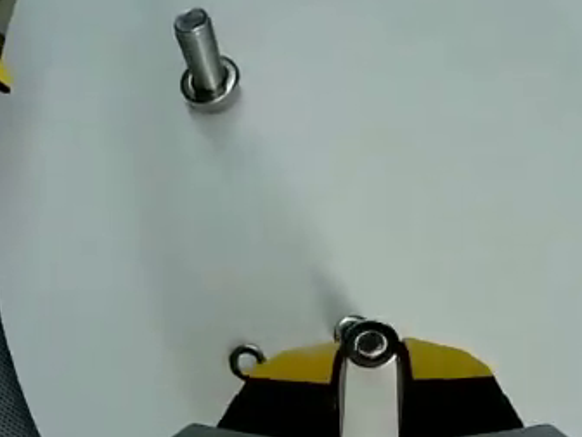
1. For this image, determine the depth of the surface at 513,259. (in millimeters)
186 mm
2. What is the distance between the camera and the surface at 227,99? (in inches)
8.3 in
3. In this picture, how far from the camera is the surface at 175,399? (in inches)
6.9 in
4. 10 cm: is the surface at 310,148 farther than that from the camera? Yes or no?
yes
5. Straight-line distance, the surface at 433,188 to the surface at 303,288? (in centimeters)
9.4 cm
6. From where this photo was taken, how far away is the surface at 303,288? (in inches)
7.5 in
